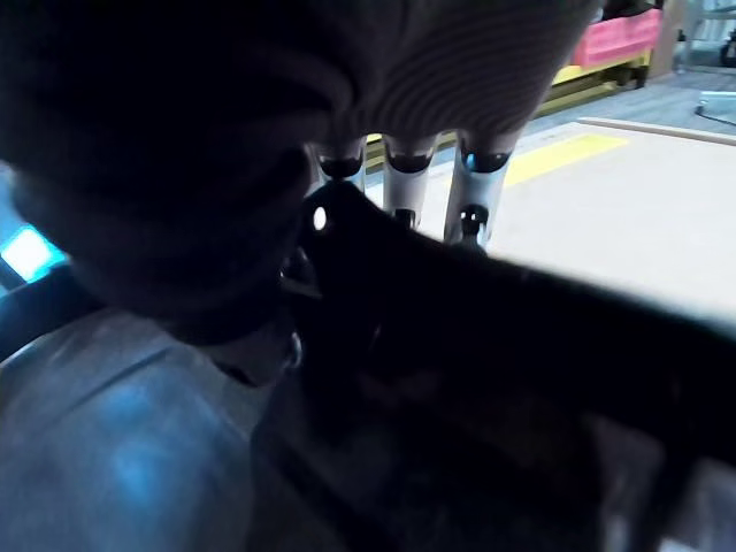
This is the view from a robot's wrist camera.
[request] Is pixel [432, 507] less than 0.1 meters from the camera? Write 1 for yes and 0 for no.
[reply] 1
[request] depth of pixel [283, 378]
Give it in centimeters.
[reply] Estimated at 12.1 centimeters.
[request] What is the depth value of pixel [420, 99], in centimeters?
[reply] Somewhere near 7.0 centimeters.
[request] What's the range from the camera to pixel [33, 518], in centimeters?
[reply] About 12.0 centimeters.
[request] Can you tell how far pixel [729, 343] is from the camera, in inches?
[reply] 2.9 inches from the camera.
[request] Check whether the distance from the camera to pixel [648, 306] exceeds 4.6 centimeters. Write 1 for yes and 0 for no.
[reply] 1
